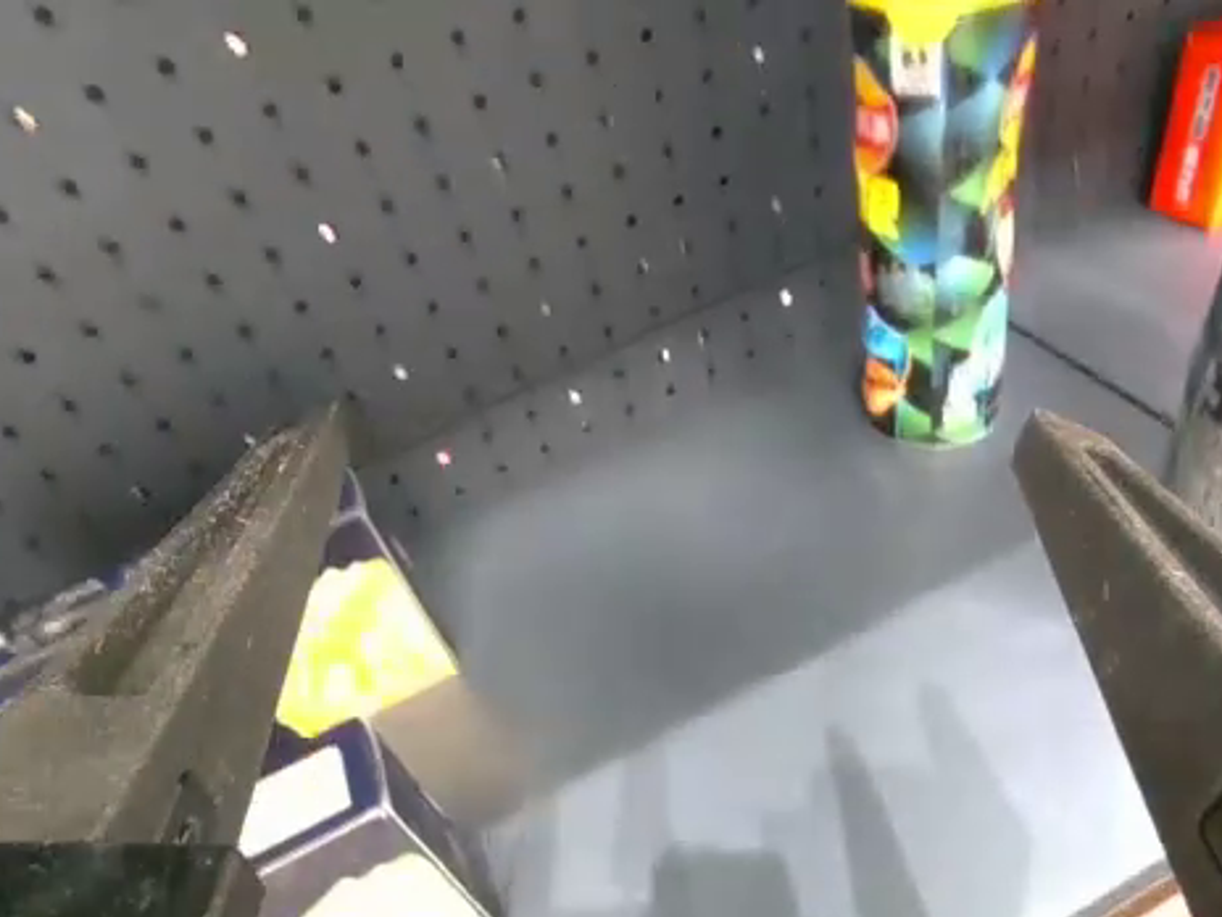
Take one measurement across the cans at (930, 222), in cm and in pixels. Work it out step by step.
Actual size: about 5.9 cm
Edges: (862, 222), (1015, 222)
Size in the image = 1015 - 862 = 153 px
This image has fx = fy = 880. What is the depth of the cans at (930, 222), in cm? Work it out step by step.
Depth = focal length * actual size / size in the image = 880 * 5.9 / 153 = 33.9 cm
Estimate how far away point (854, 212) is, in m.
0.441
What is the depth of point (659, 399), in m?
0.454
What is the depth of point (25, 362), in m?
0.323
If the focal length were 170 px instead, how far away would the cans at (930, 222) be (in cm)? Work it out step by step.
Depth = focal length * actual size / size in the image = 170 * 5.9 / 153 = 6.6 cm
